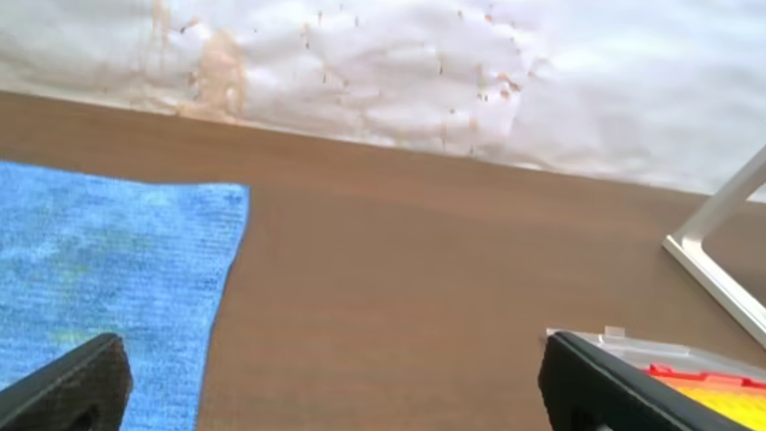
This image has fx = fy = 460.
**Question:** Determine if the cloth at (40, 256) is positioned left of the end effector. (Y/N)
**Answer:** Y

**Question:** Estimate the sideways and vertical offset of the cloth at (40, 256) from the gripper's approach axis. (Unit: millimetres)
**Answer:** left by 228 mm, down by 123 mm

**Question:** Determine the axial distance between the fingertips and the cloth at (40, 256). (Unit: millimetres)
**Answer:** 201 mm

